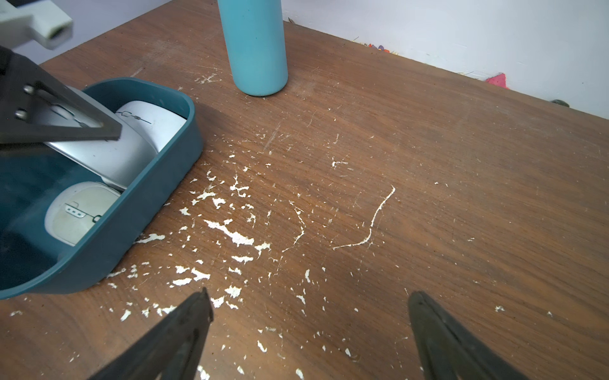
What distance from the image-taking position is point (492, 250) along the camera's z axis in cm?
25.9

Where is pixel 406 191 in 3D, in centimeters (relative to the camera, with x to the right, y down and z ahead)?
(14.1, 0.7, 29.6)

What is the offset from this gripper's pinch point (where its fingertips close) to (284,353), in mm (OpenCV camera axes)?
(-20, 96, 104)

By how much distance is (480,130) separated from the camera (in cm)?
36.7

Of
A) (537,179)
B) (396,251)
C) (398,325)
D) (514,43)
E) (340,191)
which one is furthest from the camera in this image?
(514,43)

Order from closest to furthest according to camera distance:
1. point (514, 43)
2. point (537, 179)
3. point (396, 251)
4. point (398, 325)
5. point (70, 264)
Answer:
1. point (70, 264)
2. point (398, 325)
3. point (396, 251)
4. point (537, 179)
5. point (514, 43)

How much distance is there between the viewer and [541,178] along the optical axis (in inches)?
12.60

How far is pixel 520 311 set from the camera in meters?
0.23

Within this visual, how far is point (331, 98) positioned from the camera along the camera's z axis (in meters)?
0.39

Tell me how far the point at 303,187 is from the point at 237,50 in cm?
21.6

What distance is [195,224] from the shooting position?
25.7 cm

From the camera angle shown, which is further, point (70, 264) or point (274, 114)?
point (274, 114)

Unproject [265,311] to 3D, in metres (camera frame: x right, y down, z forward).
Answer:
(-0.039, 0.119, 0.215)

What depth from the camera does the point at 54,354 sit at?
19.1cm

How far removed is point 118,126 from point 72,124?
0.110 feet

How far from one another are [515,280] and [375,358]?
18.6 cm

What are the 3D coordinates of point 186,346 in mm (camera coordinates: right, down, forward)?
(-44, 56, 79)

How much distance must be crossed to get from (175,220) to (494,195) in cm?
42.8

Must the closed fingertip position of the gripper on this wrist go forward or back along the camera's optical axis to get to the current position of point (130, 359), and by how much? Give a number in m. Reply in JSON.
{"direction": "back", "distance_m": 0.032}

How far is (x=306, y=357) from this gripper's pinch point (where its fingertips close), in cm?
14.3

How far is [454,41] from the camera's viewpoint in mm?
410

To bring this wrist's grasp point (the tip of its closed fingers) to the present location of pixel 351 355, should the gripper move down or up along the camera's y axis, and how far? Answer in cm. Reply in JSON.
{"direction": "down", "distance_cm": 9.8}

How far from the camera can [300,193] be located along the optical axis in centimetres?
28.7

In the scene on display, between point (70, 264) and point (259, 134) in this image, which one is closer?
point (70, 264)

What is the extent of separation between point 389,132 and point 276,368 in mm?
329

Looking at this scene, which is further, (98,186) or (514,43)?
(514,43)

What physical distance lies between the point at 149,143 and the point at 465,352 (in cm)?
31.1
